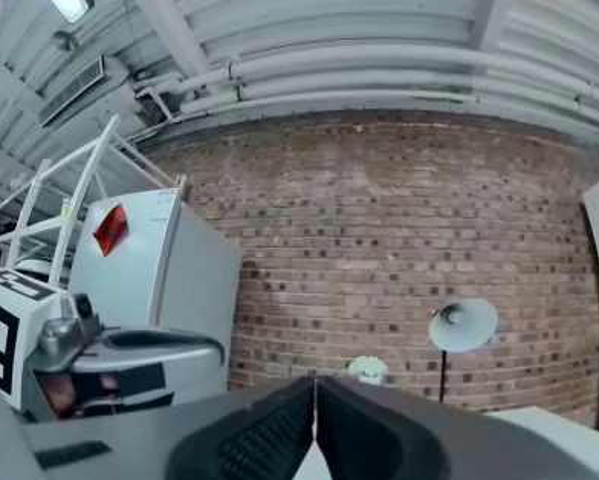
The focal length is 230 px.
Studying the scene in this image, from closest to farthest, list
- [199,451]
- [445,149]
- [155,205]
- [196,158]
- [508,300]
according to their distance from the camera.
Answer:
[199,451] < [155,205] < [508,300] < [445,149] < [196,158]

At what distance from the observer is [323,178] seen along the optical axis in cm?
127.1

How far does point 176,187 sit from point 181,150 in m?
0.46

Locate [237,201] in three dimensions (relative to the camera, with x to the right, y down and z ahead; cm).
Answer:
(-36.4, -23.1, 134.2)

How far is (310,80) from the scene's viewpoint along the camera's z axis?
48.49 inches

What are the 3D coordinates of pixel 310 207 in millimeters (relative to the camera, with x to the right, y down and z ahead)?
(60, -176, 1225)

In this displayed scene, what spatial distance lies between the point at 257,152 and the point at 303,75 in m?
0.55

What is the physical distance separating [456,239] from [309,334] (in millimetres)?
864

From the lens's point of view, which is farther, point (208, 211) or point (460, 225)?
point (208, 211)

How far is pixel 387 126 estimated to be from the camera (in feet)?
4.33

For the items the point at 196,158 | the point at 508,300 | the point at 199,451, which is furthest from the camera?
the point at 196,158

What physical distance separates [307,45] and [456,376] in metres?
2.03

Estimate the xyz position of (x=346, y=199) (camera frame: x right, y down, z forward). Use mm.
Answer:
(245, -217, 1198)

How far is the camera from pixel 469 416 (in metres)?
0.05

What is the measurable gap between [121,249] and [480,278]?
4.839 feet

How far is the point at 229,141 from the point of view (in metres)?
1.54

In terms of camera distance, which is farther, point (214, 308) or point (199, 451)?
point (214, 308)

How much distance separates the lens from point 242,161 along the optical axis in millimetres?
1446

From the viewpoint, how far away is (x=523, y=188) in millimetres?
994

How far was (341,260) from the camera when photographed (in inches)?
43.16

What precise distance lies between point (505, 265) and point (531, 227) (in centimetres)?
31.2

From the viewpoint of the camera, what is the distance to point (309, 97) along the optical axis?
129.3 cm

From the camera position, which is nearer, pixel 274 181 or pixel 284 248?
pixel 284 248
